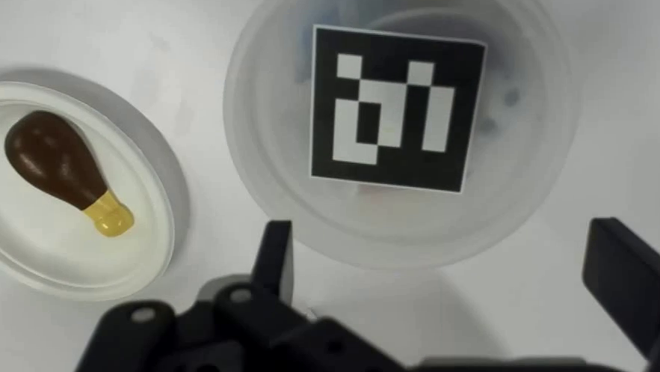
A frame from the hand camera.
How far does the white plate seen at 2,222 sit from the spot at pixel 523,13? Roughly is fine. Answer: 340 millimetres.
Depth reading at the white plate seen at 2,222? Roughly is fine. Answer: 358 millimetres.
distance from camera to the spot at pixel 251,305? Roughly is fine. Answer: 114 millimetres.
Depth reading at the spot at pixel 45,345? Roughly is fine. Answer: 426 millimetres.
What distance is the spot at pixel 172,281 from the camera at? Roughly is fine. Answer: 366 millimetres.
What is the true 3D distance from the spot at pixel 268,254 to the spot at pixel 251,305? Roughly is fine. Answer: 23 millimetres.
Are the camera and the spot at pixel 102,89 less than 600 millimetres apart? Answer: Yes.
